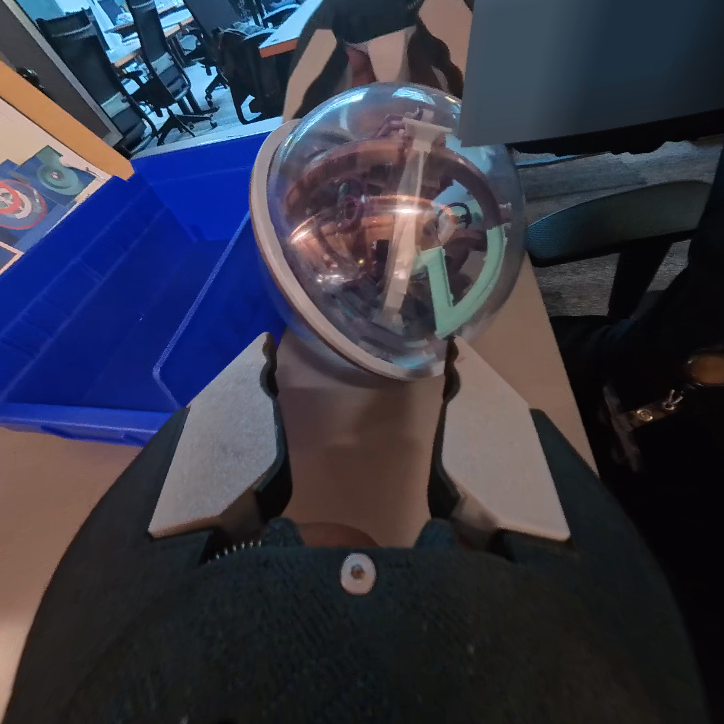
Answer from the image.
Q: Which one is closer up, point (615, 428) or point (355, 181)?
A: point (355, 181)
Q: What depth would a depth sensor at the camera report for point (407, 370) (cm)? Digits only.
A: 12.8
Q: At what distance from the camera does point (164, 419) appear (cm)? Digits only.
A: 19.4
